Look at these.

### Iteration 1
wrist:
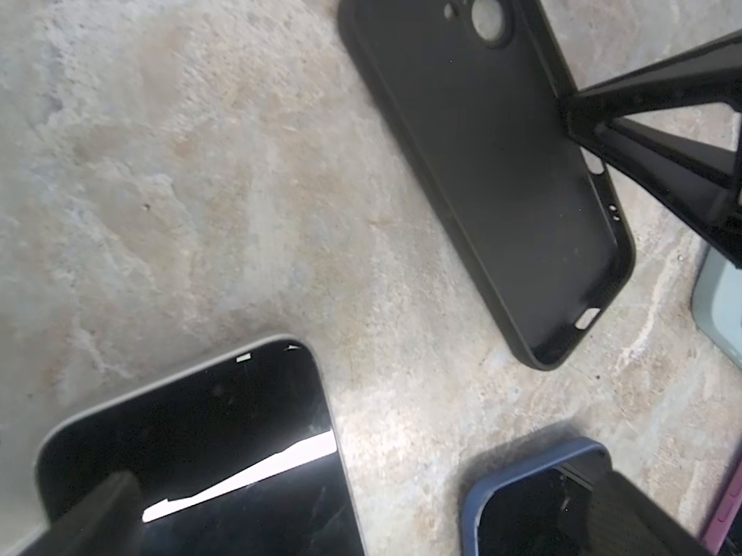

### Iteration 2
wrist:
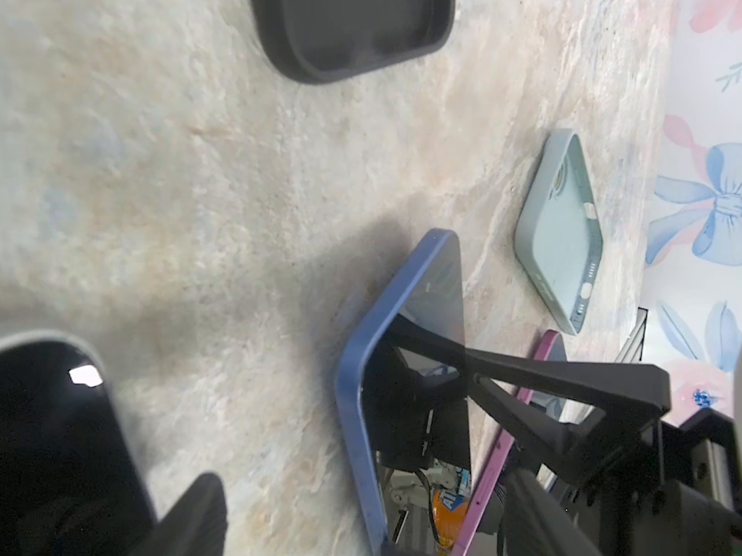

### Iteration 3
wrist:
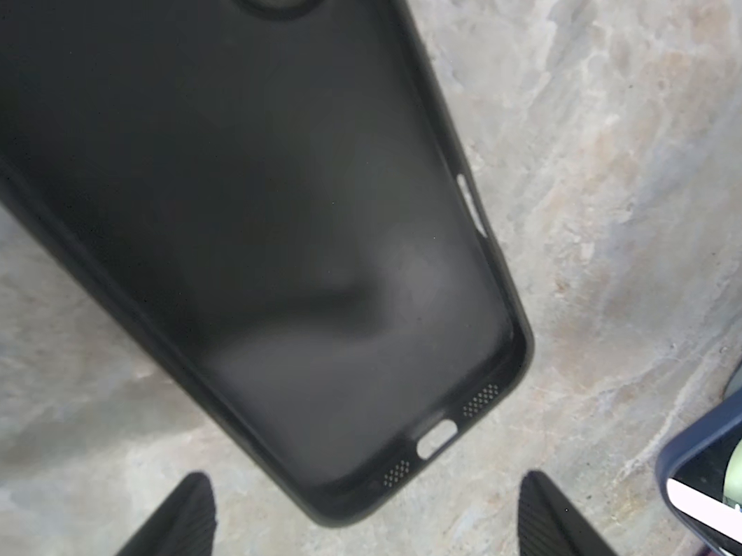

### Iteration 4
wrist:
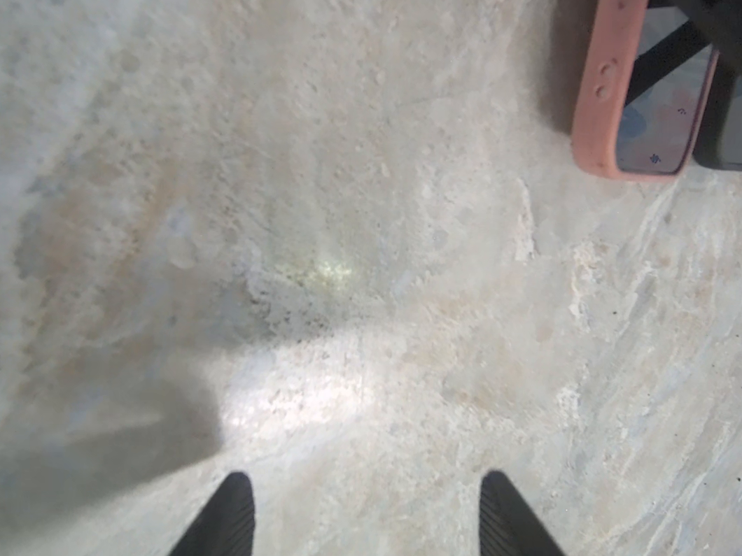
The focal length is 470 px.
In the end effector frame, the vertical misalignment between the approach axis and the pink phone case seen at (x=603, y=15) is 7.9 centimeters up.
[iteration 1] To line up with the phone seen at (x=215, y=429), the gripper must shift left.
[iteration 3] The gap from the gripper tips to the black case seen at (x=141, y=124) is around 8.0 centimeters.
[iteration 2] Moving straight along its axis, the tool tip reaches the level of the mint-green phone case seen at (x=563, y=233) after 20.5 centimeters.
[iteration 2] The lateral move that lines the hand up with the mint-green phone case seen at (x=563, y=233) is 13.2 centimeters right.
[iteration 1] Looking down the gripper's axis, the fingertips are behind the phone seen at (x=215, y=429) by 2.6 centimeters.
